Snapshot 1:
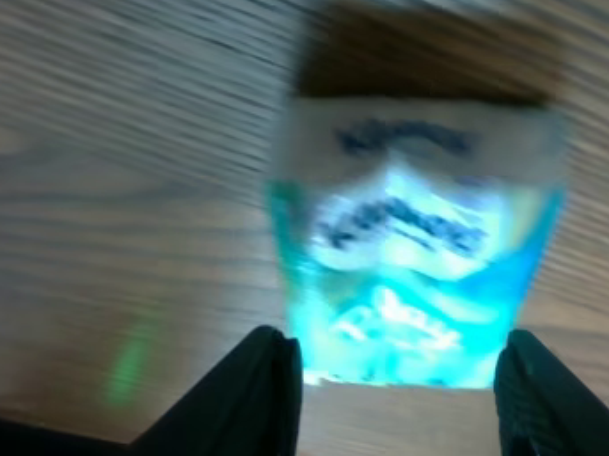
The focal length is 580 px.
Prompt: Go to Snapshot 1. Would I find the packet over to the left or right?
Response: Right.

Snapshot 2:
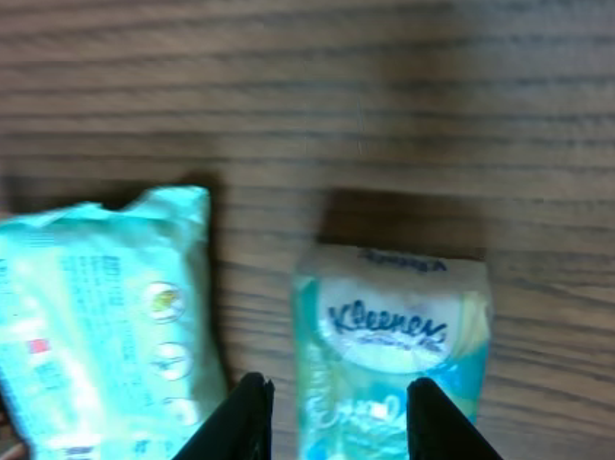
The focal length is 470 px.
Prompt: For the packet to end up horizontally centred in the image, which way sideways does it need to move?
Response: Right.

